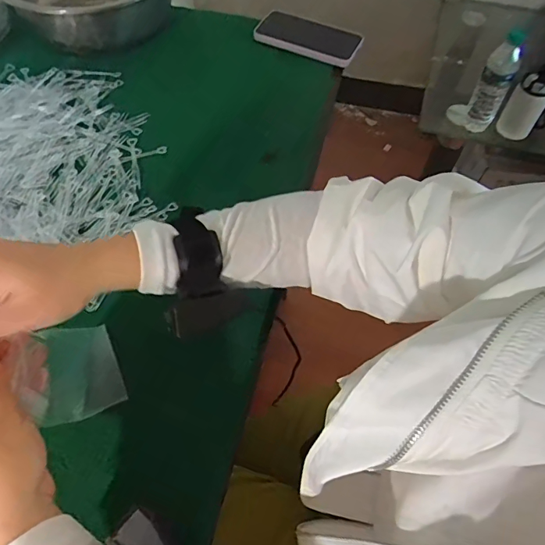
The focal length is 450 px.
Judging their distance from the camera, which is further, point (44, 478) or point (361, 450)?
point (44, 478)

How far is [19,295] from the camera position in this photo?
0.299 meters

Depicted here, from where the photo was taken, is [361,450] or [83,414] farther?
[83,414]

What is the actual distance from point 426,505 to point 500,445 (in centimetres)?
10.5

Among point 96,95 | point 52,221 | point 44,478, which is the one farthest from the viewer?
point 96,95

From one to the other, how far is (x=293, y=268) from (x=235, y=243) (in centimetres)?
6.0

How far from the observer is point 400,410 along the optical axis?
0.256 meters

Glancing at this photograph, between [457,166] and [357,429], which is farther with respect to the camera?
[457,166]

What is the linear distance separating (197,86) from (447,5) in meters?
0.892

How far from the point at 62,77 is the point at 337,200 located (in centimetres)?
46.8

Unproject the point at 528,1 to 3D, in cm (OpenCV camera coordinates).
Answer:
(74.8, -78.9, 130.9)

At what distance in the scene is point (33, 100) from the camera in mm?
584

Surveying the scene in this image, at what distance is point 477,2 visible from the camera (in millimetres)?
1361

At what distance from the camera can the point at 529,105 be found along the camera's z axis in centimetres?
94.3

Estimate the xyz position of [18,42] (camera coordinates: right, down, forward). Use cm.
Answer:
(-39.9, -36.1, 70.5)

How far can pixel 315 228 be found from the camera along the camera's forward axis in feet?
1.233

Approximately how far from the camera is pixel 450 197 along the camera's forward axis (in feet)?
1.043

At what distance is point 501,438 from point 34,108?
618 millimetres

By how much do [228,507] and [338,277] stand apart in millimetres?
303

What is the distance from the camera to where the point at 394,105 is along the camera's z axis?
171.5 centimetres

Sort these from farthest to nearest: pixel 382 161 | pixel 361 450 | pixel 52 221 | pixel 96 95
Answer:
pixel 382 161, pixel 96 95, pixel 52 221, pixel 361 450

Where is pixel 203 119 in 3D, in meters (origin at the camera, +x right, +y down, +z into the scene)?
(-0.146, -0.325, 0.951)

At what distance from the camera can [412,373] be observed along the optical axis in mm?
253
